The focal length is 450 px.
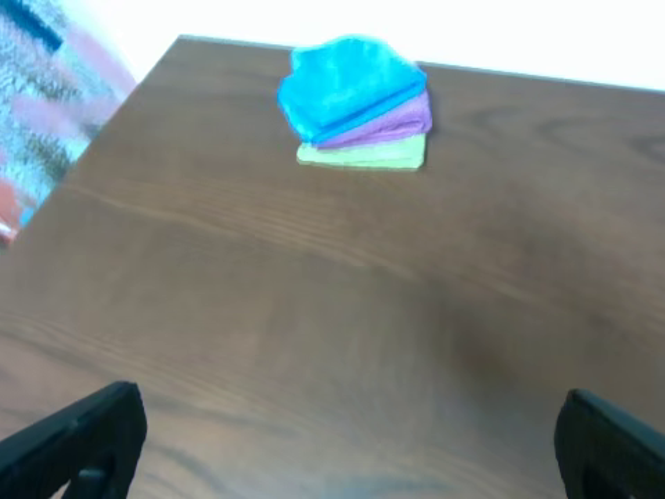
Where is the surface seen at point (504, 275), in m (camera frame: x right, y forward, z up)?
(0.178, 0.460, -0.027)

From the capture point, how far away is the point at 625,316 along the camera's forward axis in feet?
1.373

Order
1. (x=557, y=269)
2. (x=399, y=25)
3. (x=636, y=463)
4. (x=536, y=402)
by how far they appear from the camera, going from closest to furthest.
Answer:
(x=636, y=463) → (x=536, y=402) → (x=557, y=269) → (x=399, y=25)

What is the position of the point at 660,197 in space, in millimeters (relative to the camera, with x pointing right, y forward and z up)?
(360, 478, 57)

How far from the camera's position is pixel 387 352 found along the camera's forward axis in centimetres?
43.8

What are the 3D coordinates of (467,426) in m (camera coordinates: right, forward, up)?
(0.119, 0.392, -0.156)

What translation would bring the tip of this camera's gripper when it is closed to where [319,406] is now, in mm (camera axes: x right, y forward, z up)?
(-14, 327, -114)

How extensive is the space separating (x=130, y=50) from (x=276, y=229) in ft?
2.044

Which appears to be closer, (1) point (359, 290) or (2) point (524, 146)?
(1) point (359, 290)

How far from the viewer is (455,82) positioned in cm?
61.8

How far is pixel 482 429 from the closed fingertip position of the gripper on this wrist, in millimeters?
345

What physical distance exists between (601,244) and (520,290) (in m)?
0.105

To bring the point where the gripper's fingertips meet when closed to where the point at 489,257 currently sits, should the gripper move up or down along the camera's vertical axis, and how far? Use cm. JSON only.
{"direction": "up", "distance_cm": 2.6}

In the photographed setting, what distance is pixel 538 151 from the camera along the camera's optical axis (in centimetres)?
53.6

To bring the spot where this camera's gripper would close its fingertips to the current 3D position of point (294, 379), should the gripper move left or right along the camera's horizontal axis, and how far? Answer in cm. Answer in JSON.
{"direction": "left", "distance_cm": 3.9}

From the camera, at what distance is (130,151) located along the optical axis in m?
0.643

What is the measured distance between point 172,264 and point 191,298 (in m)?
0.057

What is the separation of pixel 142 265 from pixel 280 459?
281mm

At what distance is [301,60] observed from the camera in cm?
54.4

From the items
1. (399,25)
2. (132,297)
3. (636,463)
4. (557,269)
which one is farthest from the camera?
(399,25)

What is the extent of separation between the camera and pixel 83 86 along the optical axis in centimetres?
90.3

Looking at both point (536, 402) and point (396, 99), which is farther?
point (396, 99)

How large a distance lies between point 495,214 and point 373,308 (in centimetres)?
17.6

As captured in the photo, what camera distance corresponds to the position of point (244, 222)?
1.795 feet

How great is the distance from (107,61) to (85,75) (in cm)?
6.1

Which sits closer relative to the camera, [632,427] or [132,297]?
[632,427]

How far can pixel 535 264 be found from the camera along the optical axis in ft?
1.512
